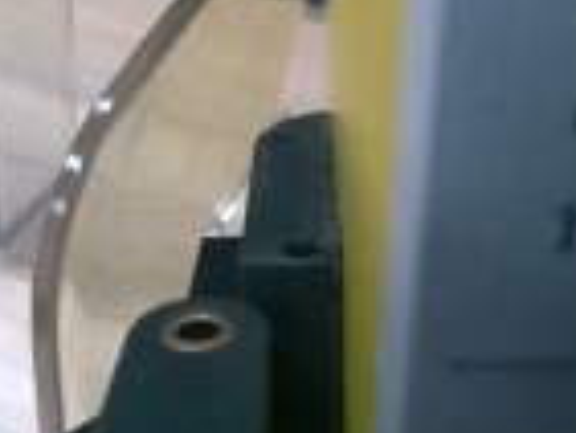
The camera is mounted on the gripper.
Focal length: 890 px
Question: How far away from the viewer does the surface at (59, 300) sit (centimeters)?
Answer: ~10 cm

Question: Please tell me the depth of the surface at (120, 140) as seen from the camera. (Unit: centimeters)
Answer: ~11 cm

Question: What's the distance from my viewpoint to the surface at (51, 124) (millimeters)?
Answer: ~252 mm

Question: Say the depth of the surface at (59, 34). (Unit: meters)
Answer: ~0.24 m

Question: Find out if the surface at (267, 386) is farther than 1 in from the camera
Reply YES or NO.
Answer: YES

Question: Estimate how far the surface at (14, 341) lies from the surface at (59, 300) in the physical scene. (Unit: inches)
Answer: ~6 in

